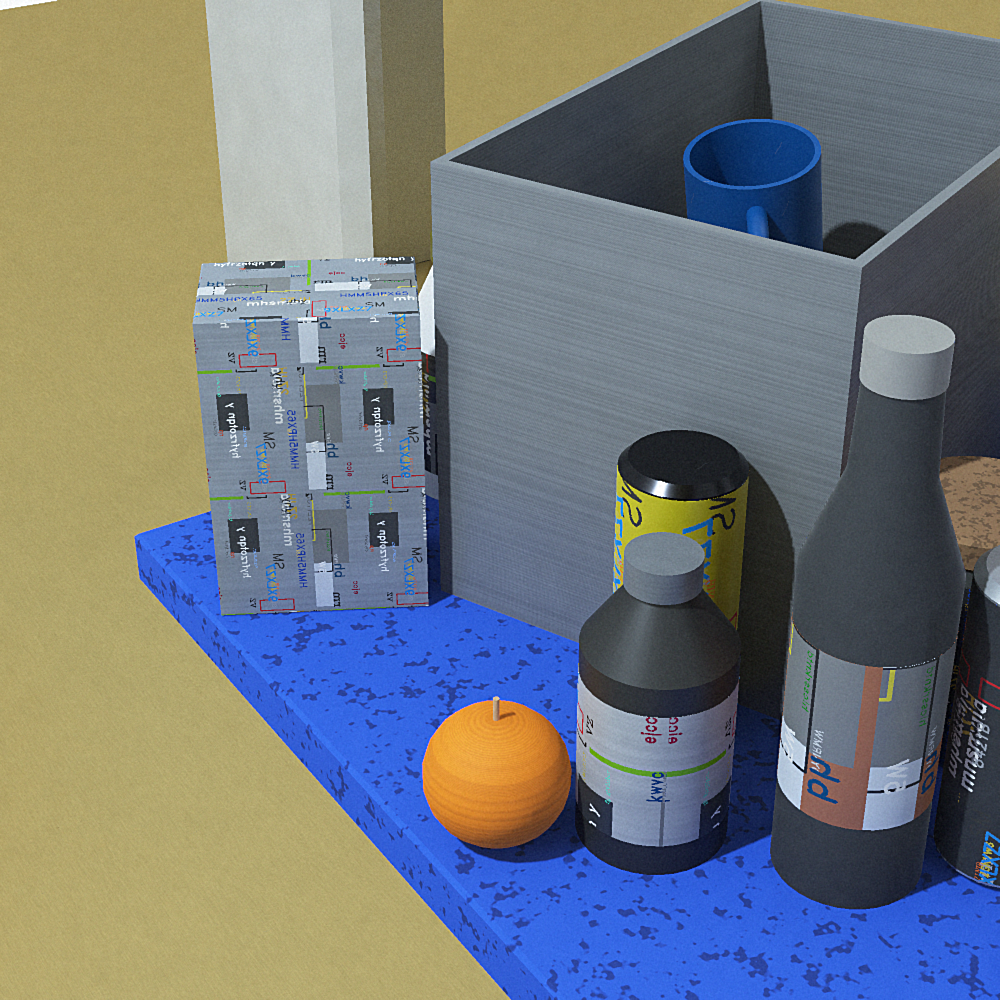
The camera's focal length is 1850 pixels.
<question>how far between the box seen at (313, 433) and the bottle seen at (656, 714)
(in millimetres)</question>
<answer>The vector from the box seen at (313, 433) to the bottle seen at (656, 714) has a length of 233mm.</answer>
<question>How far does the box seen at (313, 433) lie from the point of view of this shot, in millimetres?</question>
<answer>Relative to the camera, the box seen at (313, 433) sits at a depth of 835mm.</answer>
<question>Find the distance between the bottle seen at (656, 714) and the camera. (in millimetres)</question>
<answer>The z-distance from the camera to the bottle seen at (656, 714) is 687mm.</answer>
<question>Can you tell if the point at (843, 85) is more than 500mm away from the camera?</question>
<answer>yes</answer>
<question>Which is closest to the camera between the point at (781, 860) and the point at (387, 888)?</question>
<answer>Of the two, the point at (781, 860) and the point at (387, 888), the one nearest the camera is the point at (781, 860).</answer>
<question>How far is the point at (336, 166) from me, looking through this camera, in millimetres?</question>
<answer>From the viewpoint of this photo, the point at (336, 166) is 2492mm away.</answer>
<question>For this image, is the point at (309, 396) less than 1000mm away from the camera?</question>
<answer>yes</answer>
